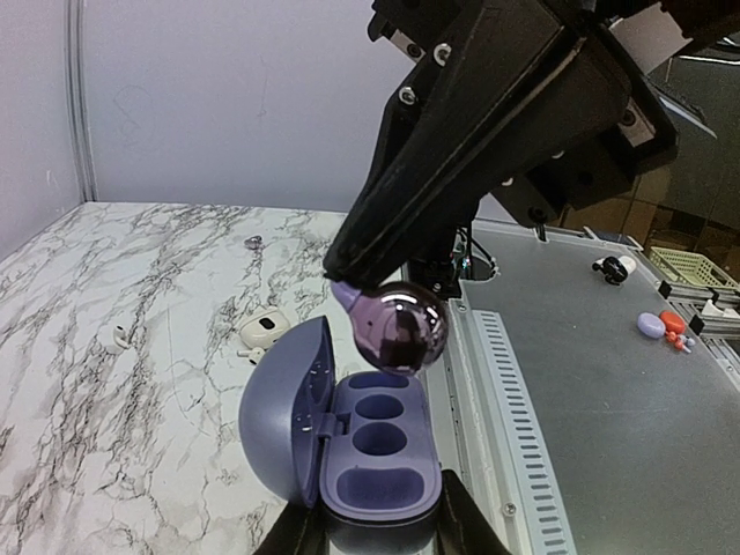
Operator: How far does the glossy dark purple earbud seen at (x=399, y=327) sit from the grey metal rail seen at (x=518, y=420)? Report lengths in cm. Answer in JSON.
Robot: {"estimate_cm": 33.0}
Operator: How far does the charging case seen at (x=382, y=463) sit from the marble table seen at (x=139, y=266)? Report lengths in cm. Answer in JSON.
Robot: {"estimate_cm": 55.0}
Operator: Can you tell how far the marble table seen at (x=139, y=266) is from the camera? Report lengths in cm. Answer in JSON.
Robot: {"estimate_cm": 50.0}
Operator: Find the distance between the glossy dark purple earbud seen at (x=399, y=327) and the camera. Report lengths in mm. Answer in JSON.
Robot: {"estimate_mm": 70}
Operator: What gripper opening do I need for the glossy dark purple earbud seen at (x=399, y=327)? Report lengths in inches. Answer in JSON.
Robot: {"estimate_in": 0.7}
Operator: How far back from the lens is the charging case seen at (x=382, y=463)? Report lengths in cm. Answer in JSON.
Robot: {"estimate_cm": 8.0}
